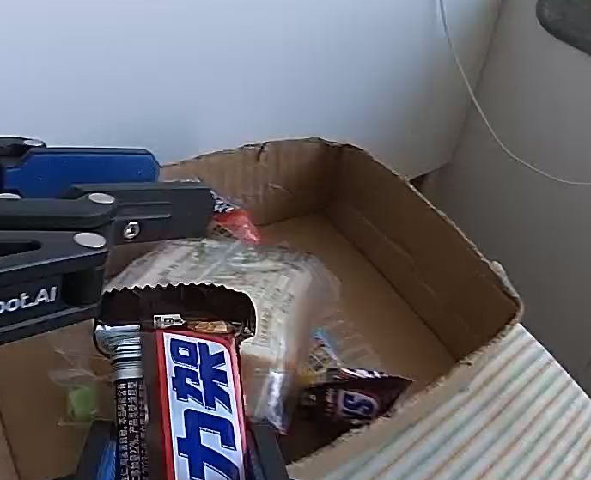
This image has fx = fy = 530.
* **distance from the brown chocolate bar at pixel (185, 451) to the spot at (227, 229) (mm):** 211
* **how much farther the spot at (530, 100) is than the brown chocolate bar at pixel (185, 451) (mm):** 496
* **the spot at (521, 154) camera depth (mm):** 629
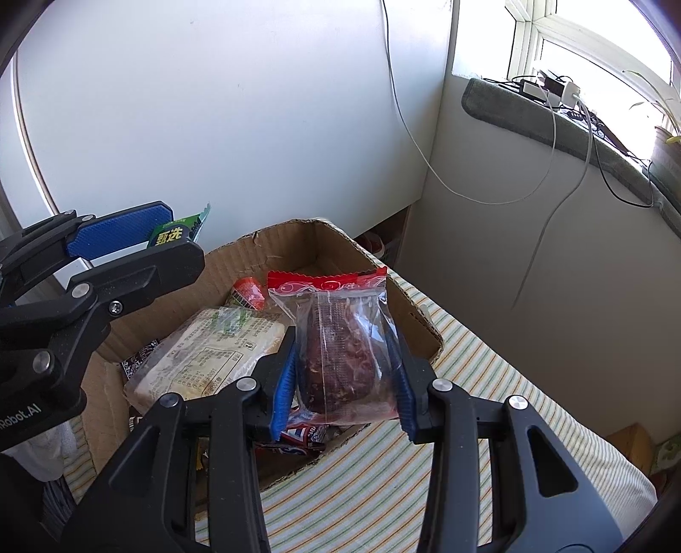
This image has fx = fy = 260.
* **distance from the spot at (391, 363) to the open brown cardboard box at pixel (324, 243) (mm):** 166
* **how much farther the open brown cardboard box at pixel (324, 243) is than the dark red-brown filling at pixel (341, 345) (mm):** 149
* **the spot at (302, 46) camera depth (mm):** 201
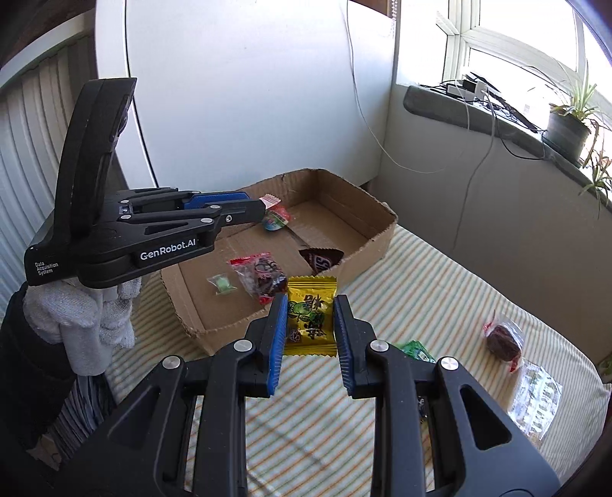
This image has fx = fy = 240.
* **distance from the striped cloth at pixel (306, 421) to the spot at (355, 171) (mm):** 597
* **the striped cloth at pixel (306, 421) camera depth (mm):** 158
